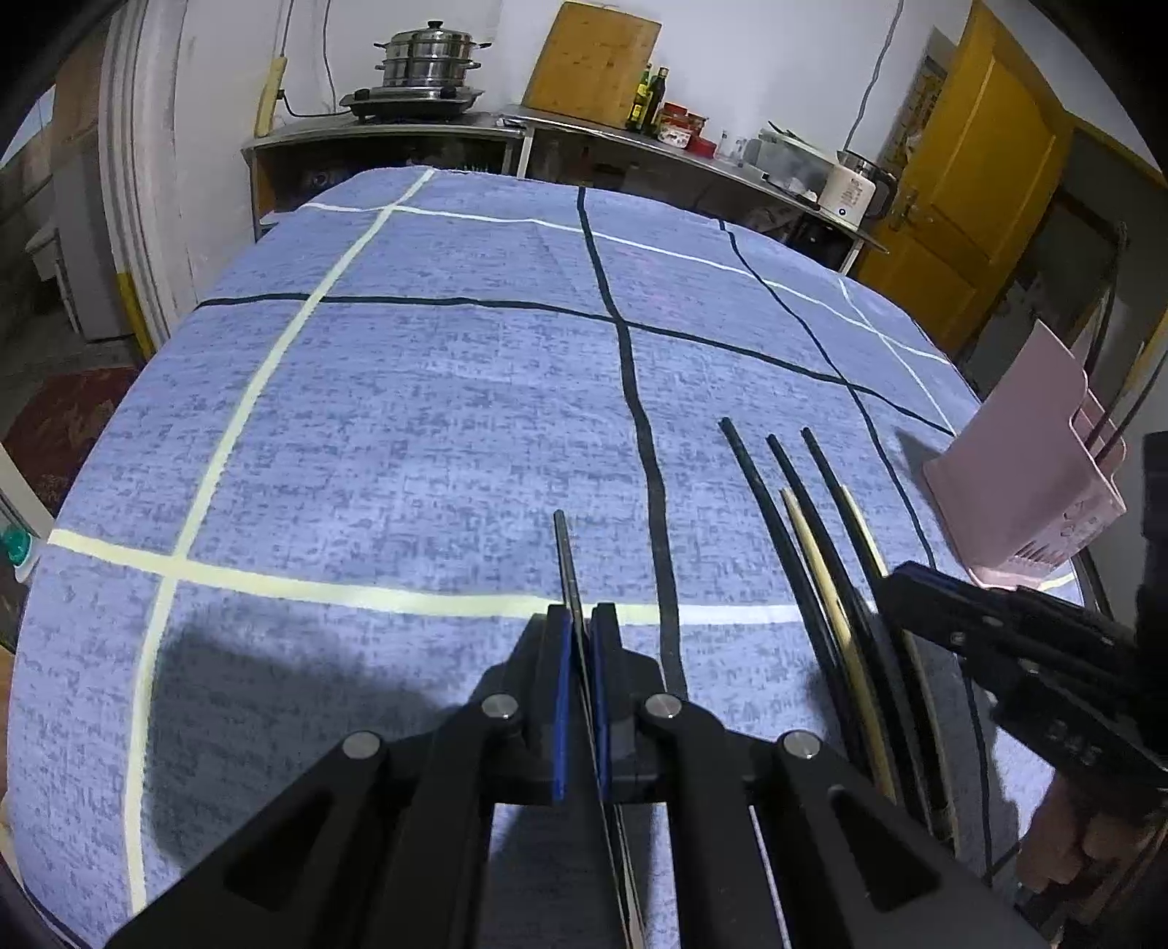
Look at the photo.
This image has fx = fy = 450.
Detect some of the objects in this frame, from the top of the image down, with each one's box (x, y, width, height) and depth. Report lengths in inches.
clear plastic container: [745, 131, 90, 64], 39.2 in
electric kettle: [837, 150, 62, 74], 32.4 in
beige chopstick: [781, 488, 116, 315], 4.8 in

